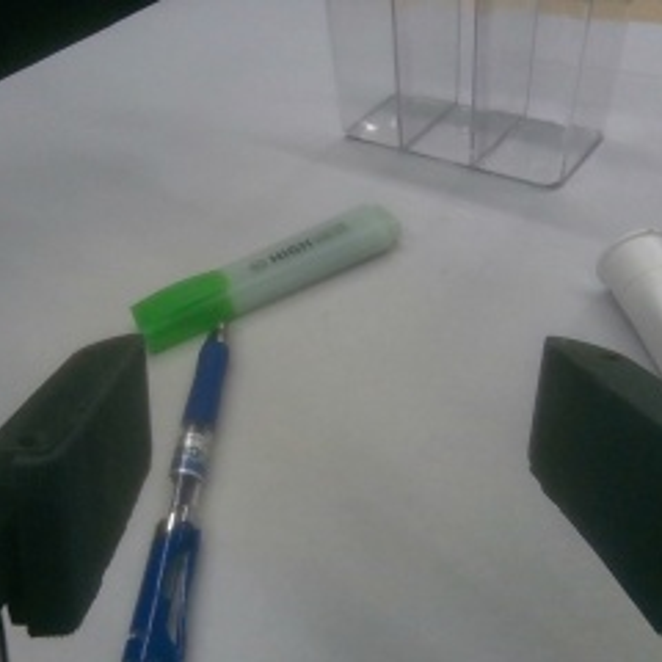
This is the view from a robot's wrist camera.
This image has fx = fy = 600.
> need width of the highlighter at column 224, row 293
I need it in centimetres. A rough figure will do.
2 centimetres
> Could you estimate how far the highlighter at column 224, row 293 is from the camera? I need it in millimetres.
247 millimetres
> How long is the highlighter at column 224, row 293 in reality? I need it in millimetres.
118 millimetres
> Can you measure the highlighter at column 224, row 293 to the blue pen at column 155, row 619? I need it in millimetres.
126 millimetres
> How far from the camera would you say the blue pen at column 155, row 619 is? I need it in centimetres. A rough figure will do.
16 centimetres
